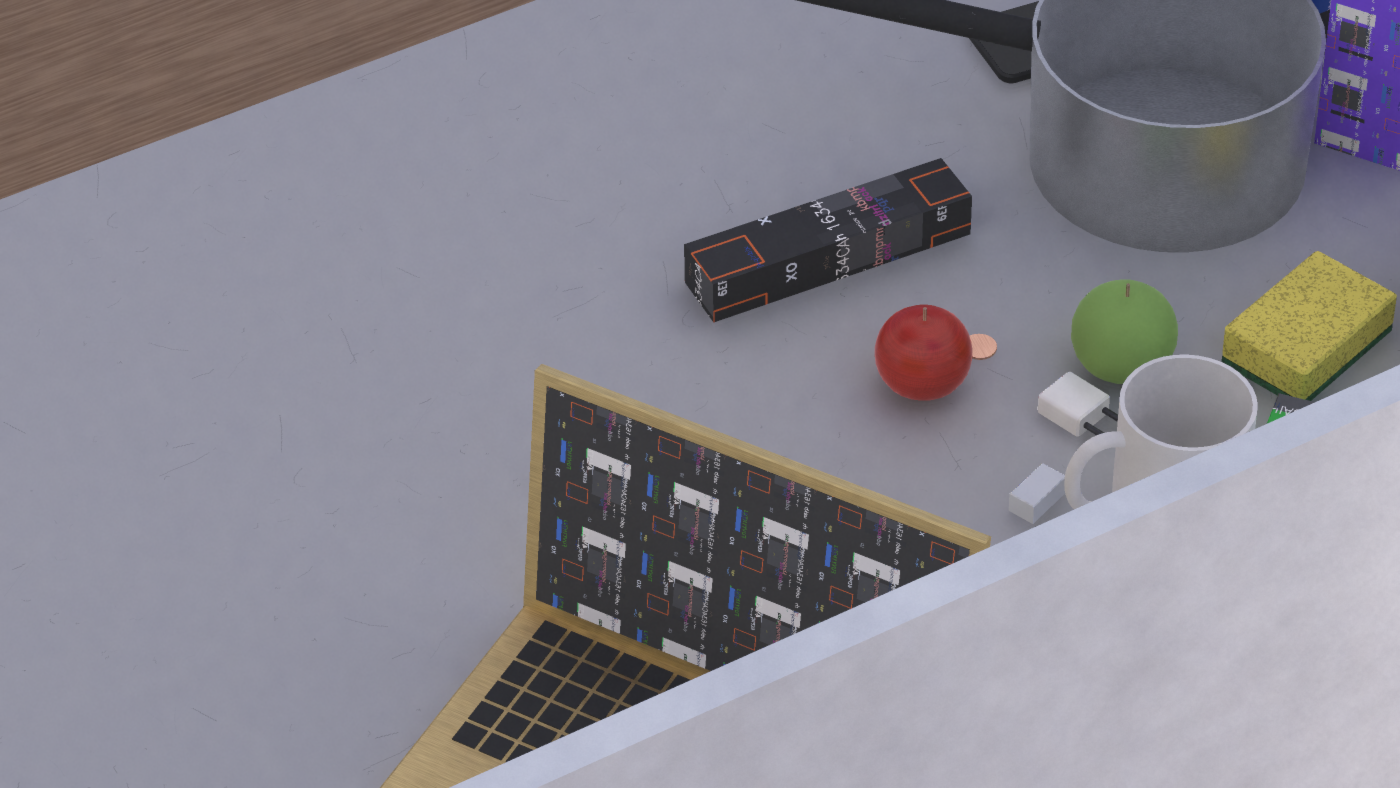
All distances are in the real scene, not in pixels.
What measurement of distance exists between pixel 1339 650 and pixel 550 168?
0.943 m

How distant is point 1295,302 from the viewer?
274.5 centimetres

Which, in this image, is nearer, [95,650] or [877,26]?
[95,650]

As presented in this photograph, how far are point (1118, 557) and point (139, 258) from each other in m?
1.070

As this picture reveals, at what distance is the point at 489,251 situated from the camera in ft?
9.322

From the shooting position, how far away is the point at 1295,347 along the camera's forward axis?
271.4 cm

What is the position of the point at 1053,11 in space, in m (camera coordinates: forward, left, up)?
(2.873, -0.246, 0.266)

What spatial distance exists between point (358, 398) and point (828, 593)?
0.433 m

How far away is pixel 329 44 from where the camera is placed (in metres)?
4.211

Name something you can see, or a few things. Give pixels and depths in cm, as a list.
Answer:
- block (1037,493): 264.5 cm
- sponge (1309,328): 272.7 cm

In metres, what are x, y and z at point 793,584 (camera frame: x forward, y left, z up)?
(2.463, -0.056, -0.114)

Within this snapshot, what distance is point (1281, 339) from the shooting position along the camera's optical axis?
272.0 centimetres

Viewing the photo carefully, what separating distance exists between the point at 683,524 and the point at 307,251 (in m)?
0.478

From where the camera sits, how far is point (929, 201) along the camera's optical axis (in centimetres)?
281.7

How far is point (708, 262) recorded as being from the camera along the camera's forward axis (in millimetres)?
2776

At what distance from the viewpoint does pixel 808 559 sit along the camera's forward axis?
8.028 ft

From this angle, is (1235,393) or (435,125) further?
(435,125)

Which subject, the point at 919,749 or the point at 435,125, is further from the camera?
the point at 435,125
